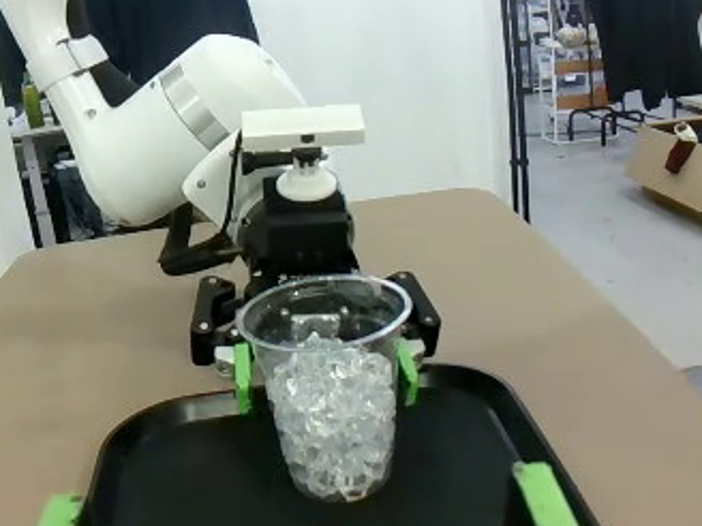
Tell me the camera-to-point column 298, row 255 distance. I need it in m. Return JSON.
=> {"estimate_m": 0.486}
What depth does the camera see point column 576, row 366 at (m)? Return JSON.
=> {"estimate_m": 0.513}
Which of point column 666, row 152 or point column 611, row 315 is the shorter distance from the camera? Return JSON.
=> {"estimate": "point column 611, row 315"}
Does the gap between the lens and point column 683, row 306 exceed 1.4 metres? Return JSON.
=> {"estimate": true}
